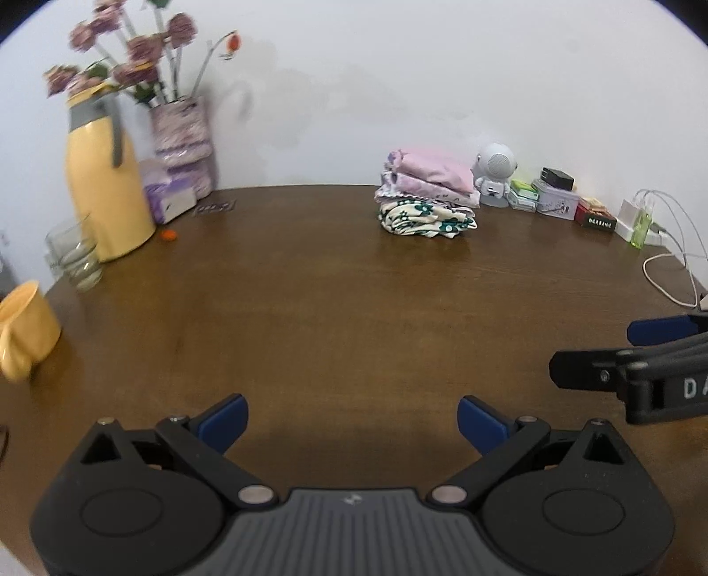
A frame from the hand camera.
<question>Say the depth of pixel (320,252). Use a full sentence.</question>
<answer>Pixel (320,252) has a depth from the camera of 450mm.</answer>
<question>I need to know: is pixel (182,87) nearer the camera than the brown table at (336,319) is?</question>
<answer>no</answer>
<question>ok so pixel (502,141) and pixel (335,473), which one is further away from the camera in this shot
Use a full sentence.</question>
<answer>Of pixel (502,141) and pixel (335,473), the more remote from the camera is pixel (502,141).</answer>
<question>Work out how far pixel (430,444) is from the camera's viewpoint. Use a full sentence.</question>
<answer>The distance from the camera to pixel (430,444) is 233mm.</answer>
